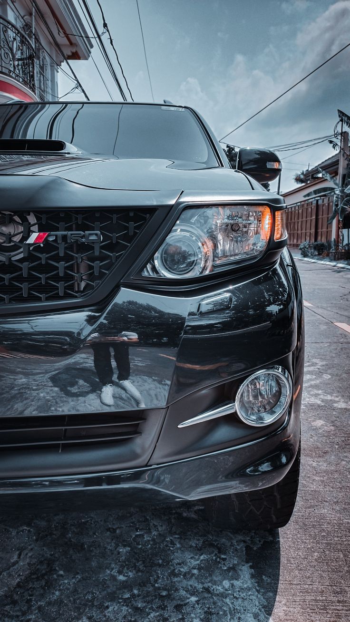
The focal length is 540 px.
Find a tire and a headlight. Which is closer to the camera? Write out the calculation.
Tire: pixel (257, 505), depth ≈ 180.9 cm
Headlight: pixel (212, 240), depth ≈ 163.4 cm
Depths: 163.4 < 180.9
Closer to the camera: headlight
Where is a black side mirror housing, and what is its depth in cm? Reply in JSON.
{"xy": [259, 163], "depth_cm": 268.0}
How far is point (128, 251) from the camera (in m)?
1.58
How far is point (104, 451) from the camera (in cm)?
154.6
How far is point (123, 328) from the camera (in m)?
1.50
